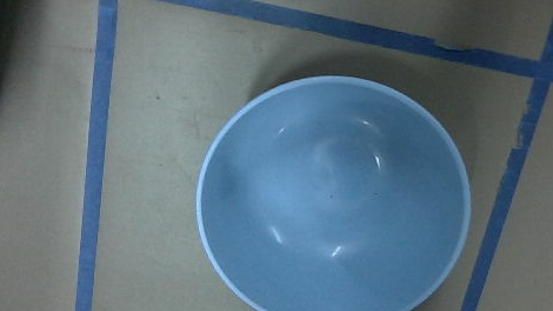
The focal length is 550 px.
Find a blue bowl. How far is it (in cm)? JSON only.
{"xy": [333, 196], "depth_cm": 32.1}
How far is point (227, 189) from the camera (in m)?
0.287
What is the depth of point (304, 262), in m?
0.317
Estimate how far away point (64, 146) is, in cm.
31.7
